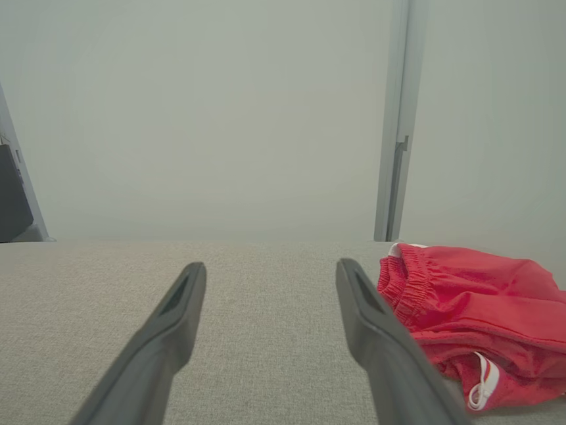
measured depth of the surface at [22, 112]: 853 mm
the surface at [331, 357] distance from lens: 292 mm
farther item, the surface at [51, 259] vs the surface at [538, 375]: the surface at [51, 259]
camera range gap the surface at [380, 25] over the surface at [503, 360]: 499 mm
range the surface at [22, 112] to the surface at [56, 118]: 102 mm
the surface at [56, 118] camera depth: 851 mm
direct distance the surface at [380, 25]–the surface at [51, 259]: 813 mm
